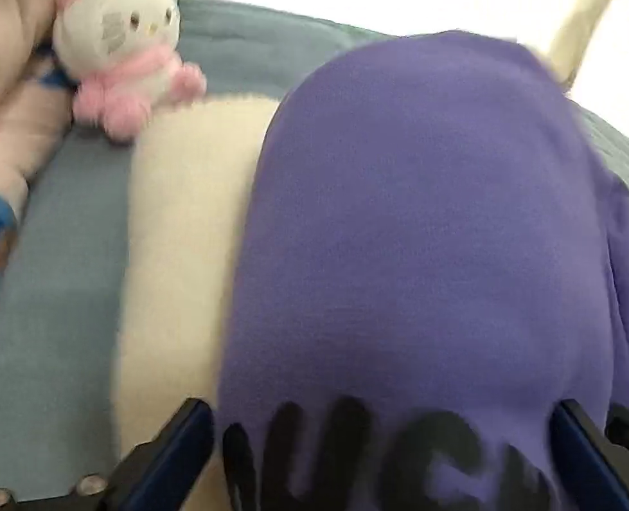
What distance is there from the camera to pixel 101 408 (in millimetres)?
290

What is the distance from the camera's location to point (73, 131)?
1.557 ft

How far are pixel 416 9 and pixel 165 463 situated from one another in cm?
94.6

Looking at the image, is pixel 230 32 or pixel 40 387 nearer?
pixel 40 387

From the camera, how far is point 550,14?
0.663 meters

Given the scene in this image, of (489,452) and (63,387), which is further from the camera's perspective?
(63,387)

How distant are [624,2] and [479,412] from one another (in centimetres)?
106.5

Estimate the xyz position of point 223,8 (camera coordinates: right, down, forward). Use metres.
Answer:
(-0.230, -0.572, 0.772)

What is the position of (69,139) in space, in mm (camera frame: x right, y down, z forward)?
(-350, -168, 464)

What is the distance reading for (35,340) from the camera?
314 mm

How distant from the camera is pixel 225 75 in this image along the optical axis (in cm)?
59.6

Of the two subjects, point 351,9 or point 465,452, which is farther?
point 351,9

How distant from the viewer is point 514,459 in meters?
0.072

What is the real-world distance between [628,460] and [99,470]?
1.145 ft

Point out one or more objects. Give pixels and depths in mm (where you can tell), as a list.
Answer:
- folded purple sweatshirt (428, 252)
- folded cream garment (183, 240)
- blue-grey bed cover (42, 305): 336 mm

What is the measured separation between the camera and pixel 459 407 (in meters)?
0.076

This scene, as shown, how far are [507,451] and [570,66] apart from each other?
1015 millimetres

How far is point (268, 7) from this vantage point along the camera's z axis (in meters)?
0.783
